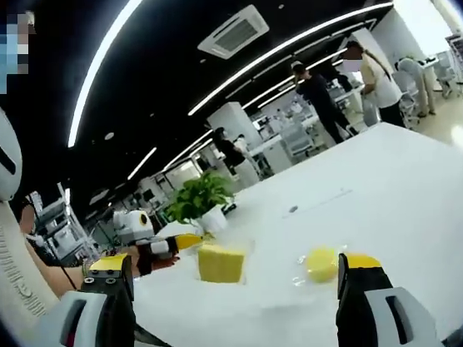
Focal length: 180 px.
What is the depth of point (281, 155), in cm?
327.4
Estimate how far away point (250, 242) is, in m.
0.649
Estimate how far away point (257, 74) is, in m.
4.765
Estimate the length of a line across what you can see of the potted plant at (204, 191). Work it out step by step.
True size ≈ 26.6 cm
Edge pixels: (196, 219), (211, 173)
Apparent size = √((211 − 196)² + (219 − 173)²) = 48 px
